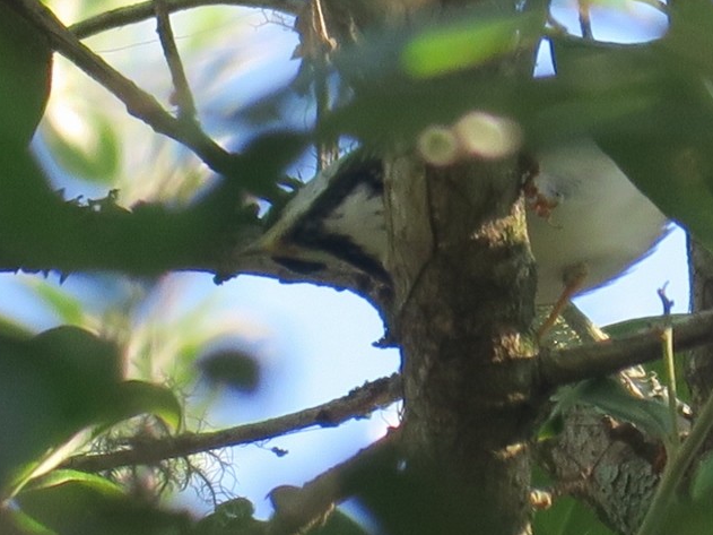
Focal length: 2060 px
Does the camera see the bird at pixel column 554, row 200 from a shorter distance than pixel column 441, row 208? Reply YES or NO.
NO
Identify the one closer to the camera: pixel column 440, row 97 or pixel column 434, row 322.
pixel column 440, row 97
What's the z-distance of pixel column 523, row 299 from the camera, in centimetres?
34.5
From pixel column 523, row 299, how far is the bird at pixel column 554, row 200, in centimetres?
21.4
